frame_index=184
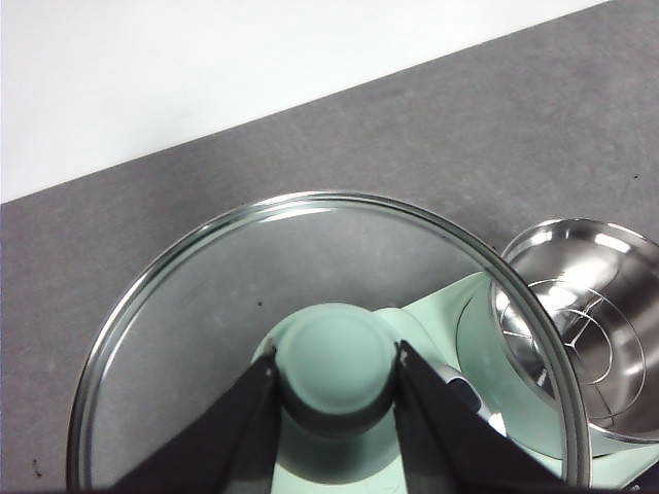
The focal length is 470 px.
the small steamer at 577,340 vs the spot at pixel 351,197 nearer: the spot at pixel 351,197
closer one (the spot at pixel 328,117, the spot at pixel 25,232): the spot at pixel 25,232
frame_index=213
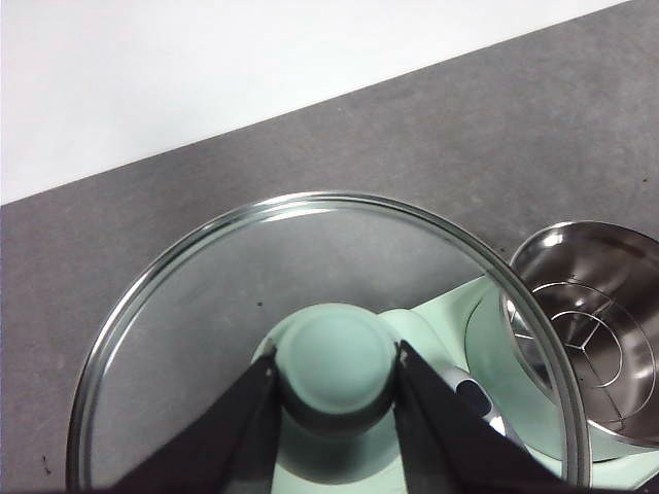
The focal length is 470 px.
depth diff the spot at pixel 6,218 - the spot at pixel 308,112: -0.105 meters
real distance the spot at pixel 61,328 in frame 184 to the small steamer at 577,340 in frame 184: 0.449 meters
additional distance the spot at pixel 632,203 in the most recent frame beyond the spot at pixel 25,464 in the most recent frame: 0.176 meters
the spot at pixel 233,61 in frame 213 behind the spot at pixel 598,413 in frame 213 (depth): 0.134 meters
